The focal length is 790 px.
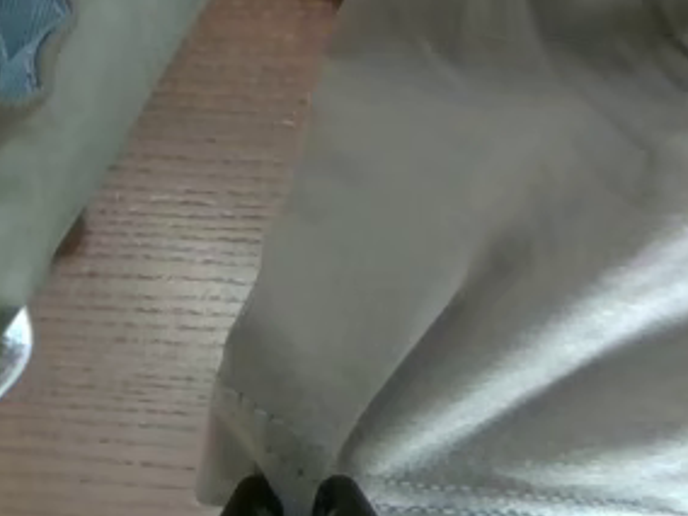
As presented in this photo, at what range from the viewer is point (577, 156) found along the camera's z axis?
205 millimetres

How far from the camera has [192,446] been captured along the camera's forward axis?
234 mm

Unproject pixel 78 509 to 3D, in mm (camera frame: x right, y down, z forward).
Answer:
(-83, 78, 241)

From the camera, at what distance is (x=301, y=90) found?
7.88 inches

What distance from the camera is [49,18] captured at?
107mm

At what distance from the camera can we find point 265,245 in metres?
0.213

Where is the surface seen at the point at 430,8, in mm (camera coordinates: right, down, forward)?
(21, -62, 194)

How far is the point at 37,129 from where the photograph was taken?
15.2 centimetres

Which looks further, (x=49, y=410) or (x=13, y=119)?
(x=49, y=410)

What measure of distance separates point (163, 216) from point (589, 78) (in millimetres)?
116

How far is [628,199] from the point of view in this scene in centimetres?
20.7

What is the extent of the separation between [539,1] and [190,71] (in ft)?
0.290

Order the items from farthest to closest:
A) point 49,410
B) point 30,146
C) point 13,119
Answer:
point 49,410, point 30,146, point 13,119

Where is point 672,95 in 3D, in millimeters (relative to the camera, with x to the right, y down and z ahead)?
(83, -41, 204)

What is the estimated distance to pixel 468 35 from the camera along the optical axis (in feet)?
0.644

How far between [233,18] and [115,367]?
104 millimetres

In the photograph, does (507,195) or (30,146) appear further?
(507,195)

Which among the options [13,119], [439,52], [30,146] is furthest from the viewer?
[439,52]

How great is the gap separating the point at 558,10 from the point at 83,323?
5.97 inches

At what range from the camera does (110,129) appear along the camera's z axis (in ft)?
0.537

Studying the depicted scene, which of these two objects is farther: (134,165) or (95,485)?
(95,485)

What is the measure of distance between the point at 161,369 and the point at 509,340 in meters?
0.098

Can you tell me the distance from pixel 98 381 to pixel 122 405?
0.010 metres
